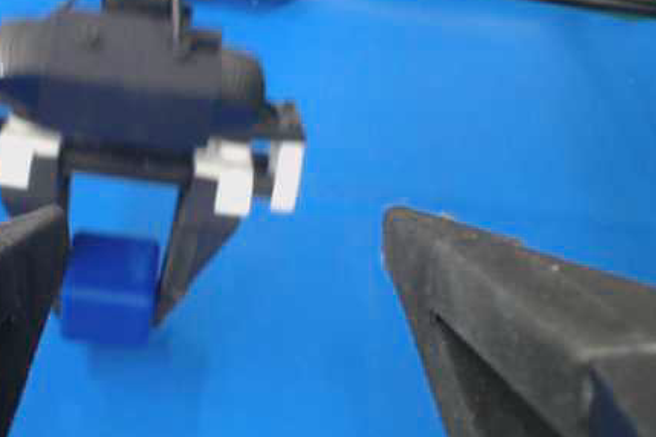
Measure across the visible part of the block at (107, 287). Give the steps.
Physical size ≈ 4.8 cm
Opposite edges: (102, 346), (113, 233)
Size in pixels = sqrt((113 - 102)^2 + (346 - 233)^2) = 114 px
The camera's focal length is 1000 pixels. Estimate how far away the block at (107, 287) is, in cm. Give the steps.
Depth = focal length * physical size / size in pixels = 1000 * 4.8 / 114 = 42.1 cm
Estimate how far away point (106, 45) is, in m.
0.33
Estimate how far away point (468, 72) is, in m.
0.70
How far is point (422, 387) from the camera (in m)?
0.49
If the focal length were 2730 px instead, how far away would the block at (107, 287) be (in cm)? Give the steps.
Depth = focal length * physical size / size in pixels = 2730 * 4.8 / 114 = 114.9 cm
